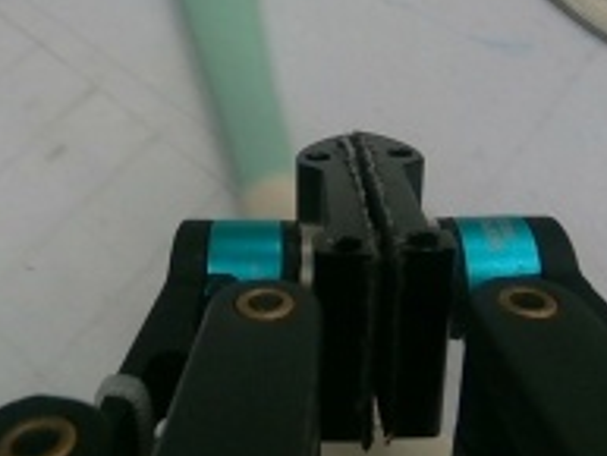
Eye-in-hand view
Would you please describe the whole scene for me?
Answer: A black gripper with shiny blue parts and brass-coloured rings fills the lower part of the view, with its jaws together. Beyond it, a blurry, long pale green object with a beige end lies on a whitish surface. The edge of a rounded object shows in the top right corner.
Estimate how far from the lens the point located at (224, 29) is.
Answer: 143 millimeters.
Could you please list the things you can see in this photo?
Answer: I can see a black robotic gripper, a long pale green object with a beige end, a pale surface, and part of a rounded object in the top right corner.
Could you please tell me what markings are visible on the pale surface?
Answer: The pale surface has faint thin lines and a few light smudges on it.
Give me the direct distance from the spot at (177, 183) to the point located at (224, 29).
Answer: 37 millimeters.
